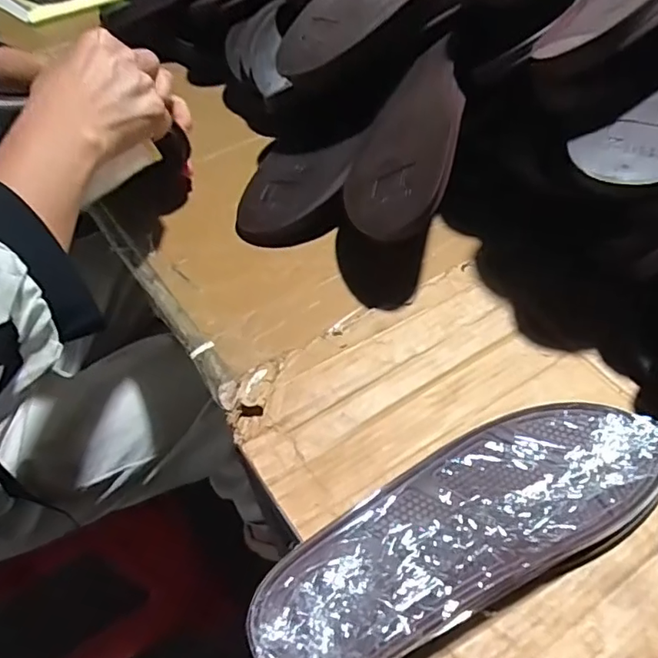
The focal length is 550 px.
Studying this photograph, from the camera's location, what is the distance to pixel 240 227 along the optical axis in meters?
0.528

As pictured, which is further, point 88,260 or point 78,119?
point 88,260

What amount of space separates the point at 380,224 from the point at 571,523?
0.245 m

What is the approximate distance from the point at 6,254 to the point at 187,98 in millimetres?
432

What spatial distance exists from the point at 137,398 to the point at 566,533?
1.490 ft

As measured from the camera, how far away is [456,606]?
0.265 m

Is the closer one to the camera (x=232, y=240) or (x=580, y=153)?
(x=580, y=153)

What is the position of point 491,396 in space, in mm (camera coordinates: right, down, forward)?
(121, 50, 398)

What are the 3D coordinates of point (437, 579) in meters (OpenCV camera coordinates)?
(0.057, 0.133, 0.276)

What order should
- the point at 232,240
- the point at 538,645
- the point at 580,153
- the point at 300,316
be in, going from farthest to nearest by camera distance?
the point at 232,240, the point at 300,316, the point at 580,153, the point at 538,645

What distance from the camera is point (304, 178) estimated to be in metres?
0.524

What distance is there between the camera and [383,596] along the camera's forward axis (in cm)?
27.6

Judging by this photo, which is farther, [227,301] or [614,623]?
[227,301]

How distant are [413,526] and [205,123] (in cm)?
50.7

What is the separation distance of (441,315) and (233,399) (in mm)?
176

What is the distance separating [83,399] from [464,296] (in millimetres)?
407

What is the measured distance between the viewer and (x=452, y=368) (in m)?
0.413

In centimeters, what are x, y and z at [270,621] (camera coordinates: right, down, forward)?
(-3.0, 15.0, 27.4)

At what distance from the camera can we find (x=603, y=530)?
0.299 meters

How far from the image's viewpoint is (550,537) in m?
0.295

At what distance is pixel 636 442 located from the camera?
1.095 ft

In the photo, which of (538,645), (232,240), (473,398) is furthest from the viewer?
(232,240)

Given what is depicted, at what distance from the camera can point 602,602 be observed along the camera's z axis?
0.289m
